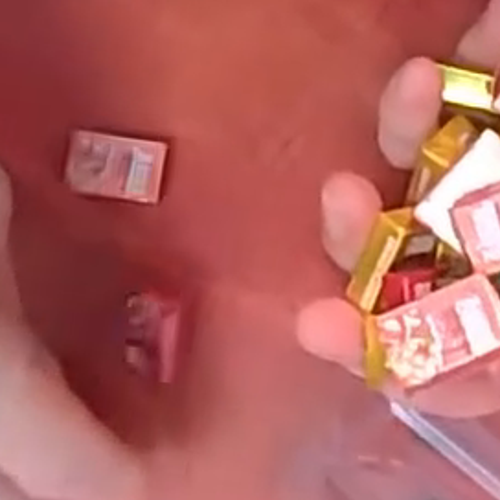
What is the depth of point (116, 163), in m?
0.299
